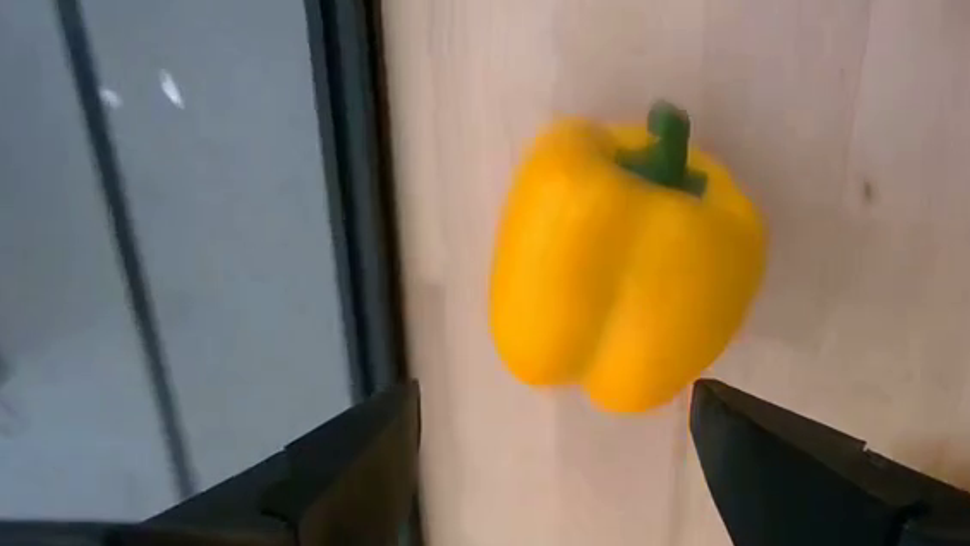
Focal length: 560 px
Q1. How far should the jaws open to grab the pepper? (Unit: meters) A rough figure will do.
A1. 0.07 m

